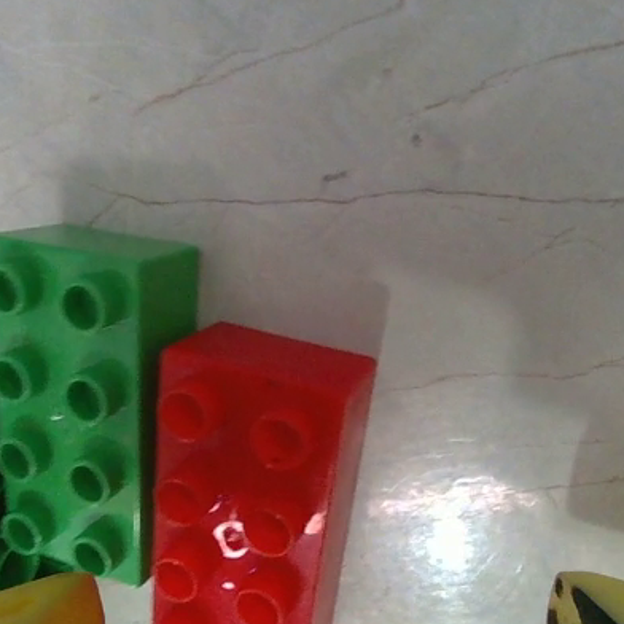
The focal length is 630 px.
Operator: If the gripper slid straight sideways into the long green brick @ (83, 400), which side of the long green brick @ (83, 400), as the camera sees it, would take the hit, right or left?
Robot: right
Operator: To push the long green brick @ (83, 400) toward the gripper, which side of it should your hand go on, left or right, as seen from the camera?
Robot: left
